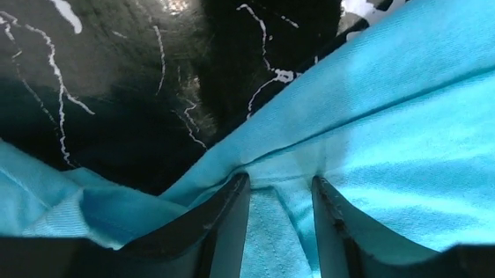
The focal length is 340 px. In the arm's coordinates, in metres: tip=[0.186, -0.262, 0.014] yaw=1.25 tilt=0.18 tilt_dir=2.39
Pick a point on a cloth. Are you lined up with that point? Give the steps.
Cloth: at (429, 120)
Where the gripper would land: (278, 185)
Offset right in the image ≈ 0.055 m
Offset up in the image ≈ 0.037 m
Image right, in the arm's axes = (cos(yaw), sin(yaw)) = (cos(1.25), sin(1.25)) = (0.315, 0.949)
Image up, in the arm's axes = (-sin(yaw), cos(yaw)) = (-0.949, 0.315)
Move = offset right × image right + offset up × image up = 0.055 × (0.315, 0.949) + 0.037 × (-0.949, 0.315) = (-0.018, 0.064) m
New position = tip + move = (0.186, -0.262) + (-0.018, 0.064) = (0.168, -0.198) m
Distance to move = √((-0.018)² + 0.064²) = 0.066 m
Lined up (within 0.02 m)? 0.066 ≥ 0.02, so no
